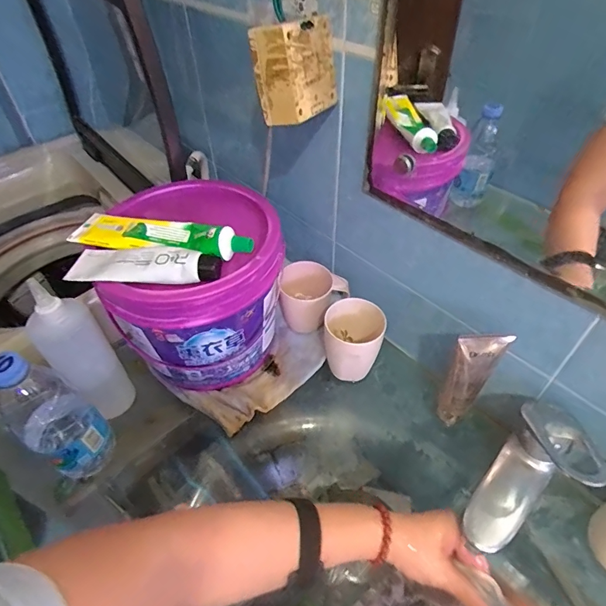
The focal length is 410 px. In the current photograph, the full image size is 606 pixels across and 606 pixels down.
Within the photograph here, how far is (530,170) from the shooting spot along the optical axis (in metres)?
1.828

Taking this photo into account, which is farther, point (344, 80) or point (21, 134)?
point (21, 134)

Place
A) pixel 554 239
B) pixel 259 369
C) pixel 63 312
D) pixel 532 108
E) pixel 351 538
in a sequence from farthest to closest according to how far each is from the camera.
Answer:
1. pixel 532 108
2. pixel 554 239
3. pixel 259 369
4. pixel 63 312
5. pixel 351 538

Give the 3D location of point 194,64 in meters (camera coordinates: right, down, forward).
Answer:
(-0.177, -0.389, 0.670)

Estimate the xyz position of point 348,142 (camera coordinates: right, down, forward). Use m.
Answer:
(0.055, -0.196, 0.501)

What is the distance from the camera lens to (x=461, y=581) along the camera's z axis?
0.389 meters

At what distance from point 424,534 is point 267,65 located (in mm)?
481

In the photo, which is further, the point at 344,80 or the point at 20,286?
the point at 20,286

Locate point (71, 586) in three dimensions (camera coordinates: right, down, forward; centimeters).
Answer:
(-15.5, 19.0, 27.4)

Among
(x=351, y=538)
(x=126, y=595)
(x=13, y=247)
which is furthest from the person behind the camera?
(x=13, y=247)

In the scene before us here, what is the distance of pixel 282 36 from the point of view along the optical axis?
0.381 meters

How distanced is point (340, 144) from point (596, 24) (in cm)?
161.8

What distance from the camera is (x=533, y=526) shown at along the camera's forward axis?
0.464 m

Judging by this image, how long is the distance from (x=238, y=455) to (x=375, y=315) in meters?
0.259

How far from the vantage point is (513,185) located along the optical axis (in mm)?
1892

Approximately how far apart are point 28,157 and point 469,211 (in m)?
1.057

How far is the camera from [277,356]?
61.0 centimetres

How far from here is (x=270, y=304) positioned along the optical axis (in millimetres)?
538

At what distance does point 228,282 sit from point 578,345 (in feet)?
1.162

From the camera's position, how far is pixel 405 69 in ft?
3.912

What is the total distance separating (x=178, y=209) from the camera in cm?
59.6

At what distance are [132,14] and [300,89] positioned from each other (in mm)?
231

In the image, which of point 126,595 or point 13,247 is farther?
point 13,247
